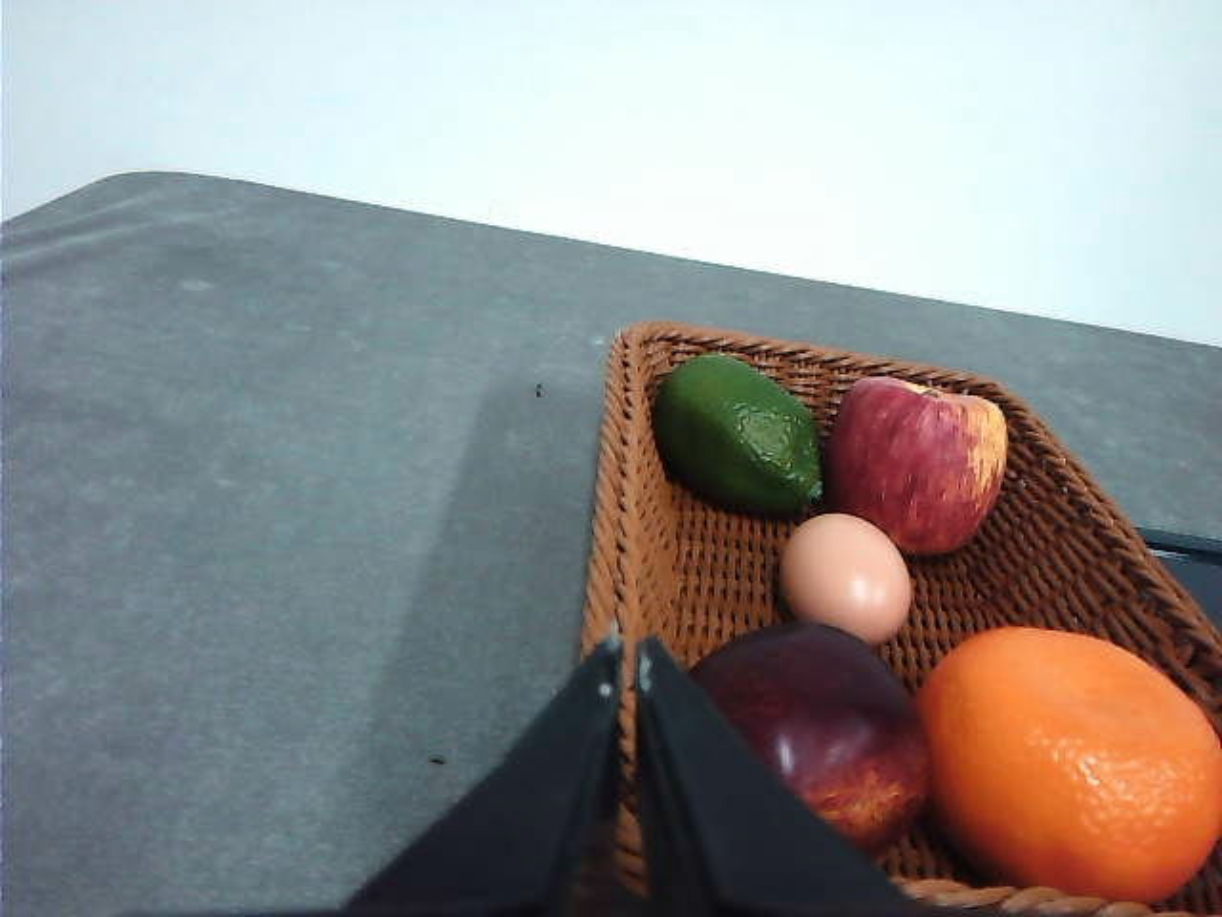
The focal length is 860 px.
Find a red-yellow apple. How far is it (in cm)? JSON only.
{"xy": [919, 463], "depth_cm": 33.7}
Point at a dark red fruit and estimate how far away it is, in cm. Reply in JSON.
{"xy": [821, 725], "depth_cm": 20.4}
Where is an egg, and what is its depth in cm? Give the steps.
Location: (844, 574)
Opposite edges: (781, 552), (913, 597)
Apparent span = √((913 - 781)² + (597 - 552)²) = 139 px
Physical span ≈ 4.8 cm
Depth = focal length × physical span / apparent span = 860 × 4.8 / 139 = 29.7 cm
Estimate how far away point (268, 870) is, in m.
0.222
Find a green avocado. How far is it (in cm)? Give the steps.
Location: (736, 434)
Opposite edges: (659, 384), (818, 498)
Apparent span = √((818 - 659)² + (498 - 384)²) = 196 px
Physical span ≈ 8.4 cm
Depth = focal length × physical span / apparent span = 860 × 8.4 / 196 = 36.9 cm
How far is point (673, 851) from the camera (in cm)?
8.5
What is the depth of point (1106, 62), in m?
0.651
